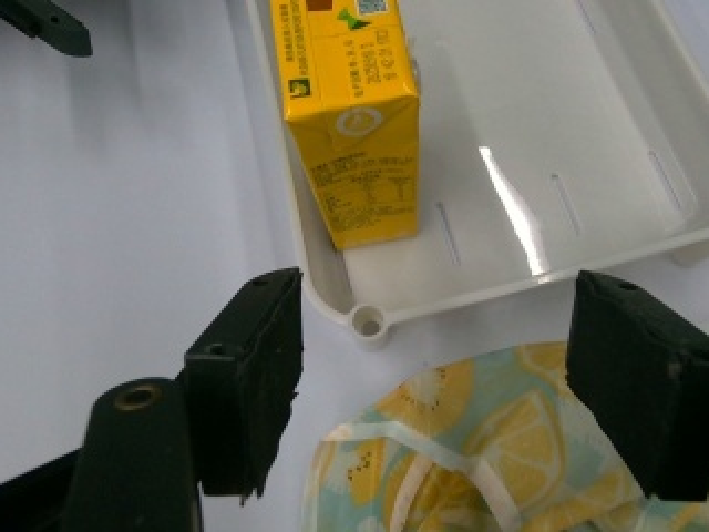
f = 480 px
Camera-to-shallow white tray at (605, 134) range? Use centimeters. Reply in plain English.
Answer:
It's roughly 25.2 cm from the lens.
Can you estimate how far the fruit-patterned cloth bag at (475, 442) is from the shallow white tray at (605, 134)? Use centimeters. Reply in plain English.
Answer:
roughly 19.0 cm
How far does the spot at pixel (707, 91) sit from the yellow juice carton at (353, 123)? Use centimeters. Reply in plain English.
Answer:
Estimated: 18.6 cm.
